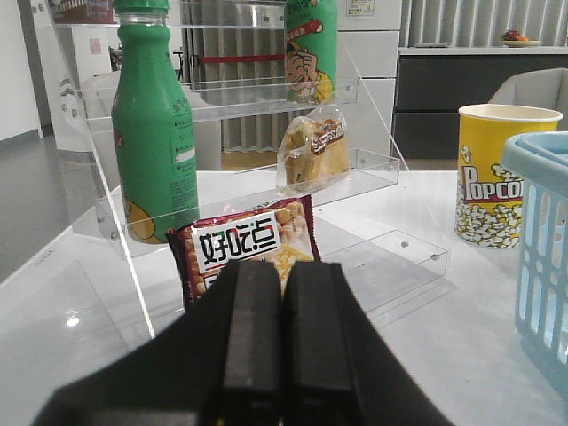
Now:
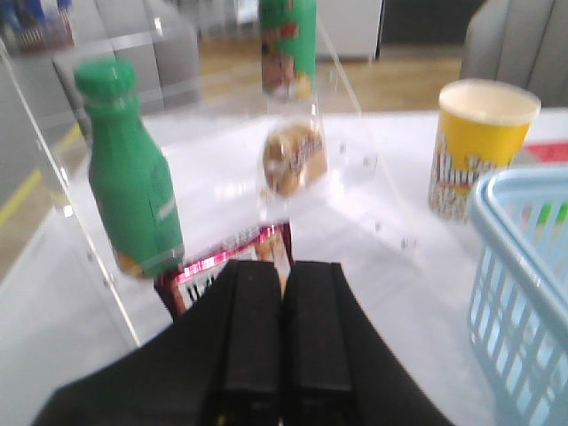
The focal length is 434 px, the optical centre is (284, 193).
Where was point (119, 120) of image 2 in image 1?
[149, 41]
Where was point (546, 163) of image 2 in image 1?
out of view
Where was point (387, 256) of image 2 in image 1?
[416, 272]
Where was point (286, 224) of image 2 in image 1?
[308, 196]
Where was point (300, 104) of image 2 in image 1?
[322, 107]
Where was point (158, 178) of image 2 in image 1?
[180, 114]
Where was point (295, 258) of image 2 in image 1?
hidden
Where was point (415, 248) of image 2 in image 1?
[447, 264]
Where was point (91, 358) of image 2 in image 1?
[81, 349]
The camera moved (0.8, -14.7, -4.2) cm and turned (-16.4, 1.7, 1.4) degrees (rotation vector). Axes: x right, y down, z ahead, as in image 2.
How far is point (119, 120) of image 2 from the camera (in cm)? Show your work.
Same point in image 1: (149, 41)
Lens distortion: small
With the camera's turn undone = (149, 41) rotated by (16.4, -1.7, -1.4) degrees = (105, -117)
Shift in y = -117 − 120 = -237 px
Pixels from centre = -117 − 193 = -310 px
Depth = (focal length × move down − pixels from centre × move ahead) / shift = (434 × (-14.7) − (-310) × (-4.2)) / (-237) = (-6379.8 − 1302) / (-237) = -7681.8 / (-237) = 32.4 cm
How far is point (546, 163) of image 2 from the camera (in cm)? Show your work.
Same point in image 1: out of view, so can't triangulate
Depth by eye ≈ 59.0 cm
